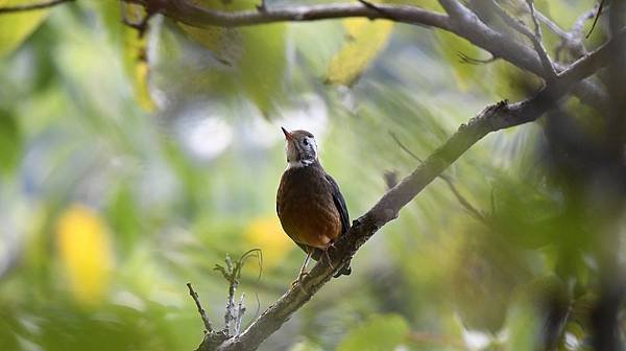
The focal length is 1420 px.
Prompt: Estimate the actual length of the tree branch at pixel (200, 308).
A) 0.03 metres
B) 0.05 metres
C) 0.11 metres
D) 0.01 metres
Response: B

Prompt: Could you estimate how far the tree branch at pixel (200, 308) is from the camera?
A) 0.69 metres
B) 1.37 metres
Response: B

